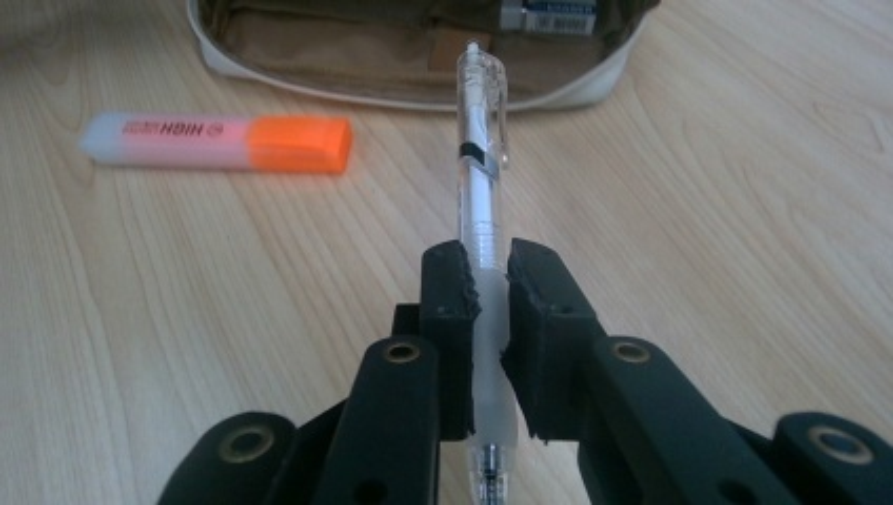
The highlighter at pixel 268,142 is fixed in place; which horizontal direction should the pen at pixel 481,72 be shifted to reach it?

left

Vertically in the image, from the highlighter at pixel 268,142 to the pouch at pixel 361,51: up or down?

up

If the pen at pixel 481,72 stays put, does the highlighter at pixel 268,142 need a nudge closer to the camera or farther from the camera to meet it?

closer

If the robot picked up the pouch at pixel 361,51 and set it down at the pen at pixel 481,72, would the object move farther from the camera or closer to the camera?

closer

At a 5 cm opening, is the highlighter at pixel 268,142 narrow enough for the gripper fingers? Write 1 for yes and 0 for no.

1

